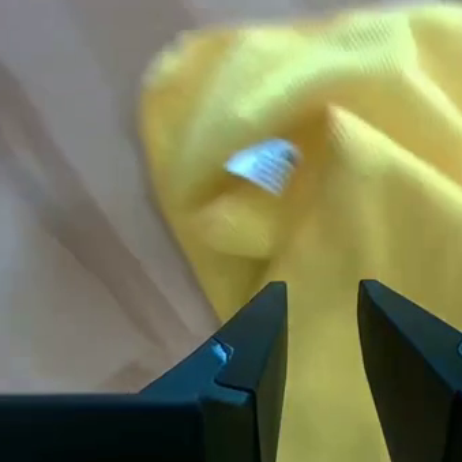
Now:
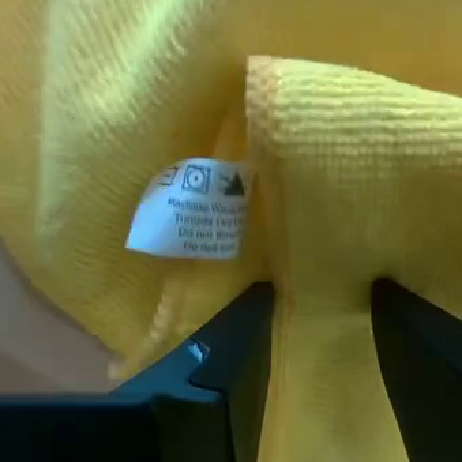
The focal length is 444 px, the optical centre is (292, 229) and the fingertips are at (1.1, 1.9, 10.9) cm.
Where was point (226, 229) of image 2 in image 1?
[278, 176]
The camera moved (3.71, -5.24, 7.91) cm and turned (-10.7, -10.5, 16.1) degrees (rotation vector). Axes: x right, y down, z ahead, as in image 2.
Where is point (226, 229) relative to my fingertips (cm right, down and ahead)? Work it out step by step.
In image 1: (278, 176)
Lens distortion: small
With the camera's turn undone = (278, 176) rotated by (10.7, 10.5, -16.1) degrees = (333, 84)
Parallax in y = 84 - 229 = -145 px
Pixels from centre = 84 - 229 = -145 px
Depth = (focal length × move down - pixels from centre × move ahead) / parallax = (444 × (-5.24) - (-145) × 7.91) / (-145) = (-2326.56 - (-1146.95)) / (-145) = -1179.61 / (-145) = 8.1 cm
Right of the camera = (x - centre x) × depth / focal length = (226 - 292) × 8.1 / 444 = -1.2 cm
Down from the camera = (y - centre y) × depth / focal length = (229 - 229) × 8.1 / 444 = 0.0 cm
From the fingertips = (right, down, depth) - fingertips = (-1.2, 0.0, 8.1) - (1.1, 1.9, 10.9) = (-2.3, -1.9, -2.8) cm
If I closed now, would that point be between the fingertips? no
